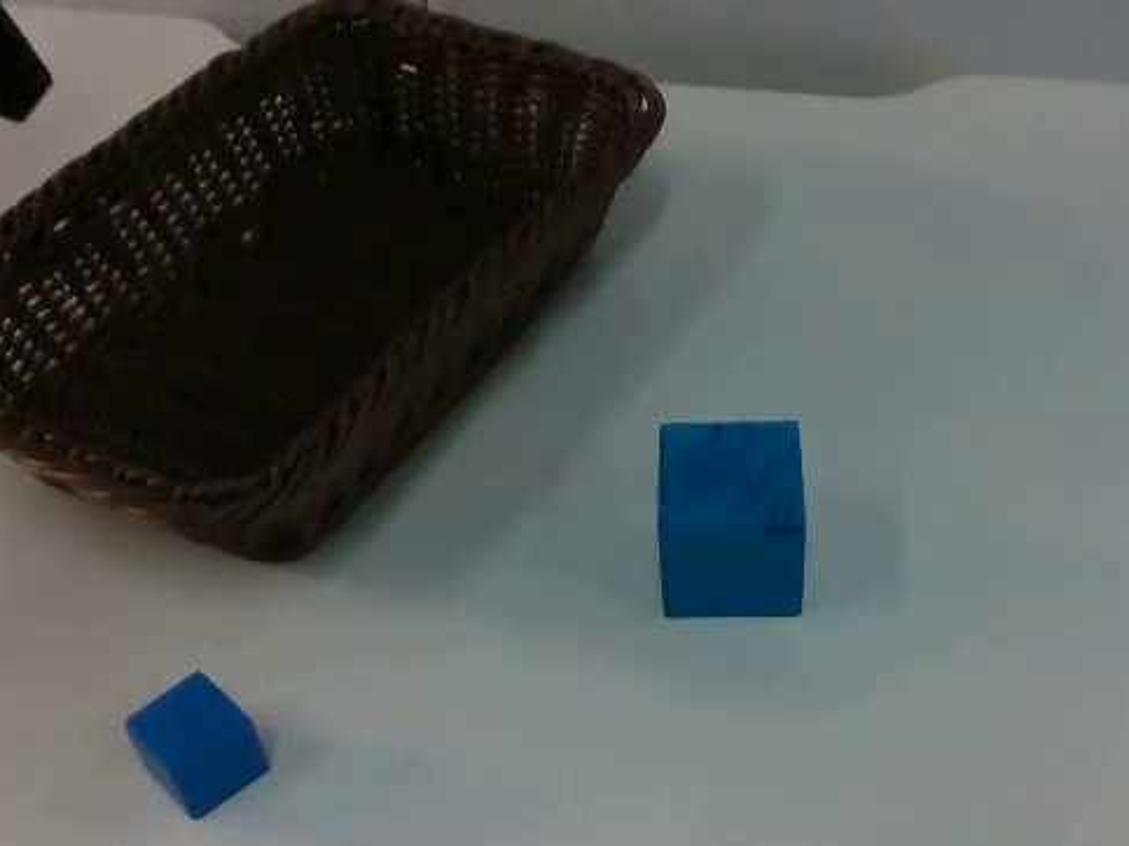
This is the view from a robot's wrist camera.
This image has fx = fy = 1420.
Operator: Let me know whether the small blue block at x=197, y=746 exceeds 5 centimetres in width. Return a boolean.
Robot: False
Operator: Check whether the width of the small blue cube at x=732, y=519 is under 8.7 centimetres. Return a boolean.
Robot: True
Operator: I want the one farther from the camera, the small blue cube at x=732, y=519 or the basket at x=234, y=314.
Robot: The basket
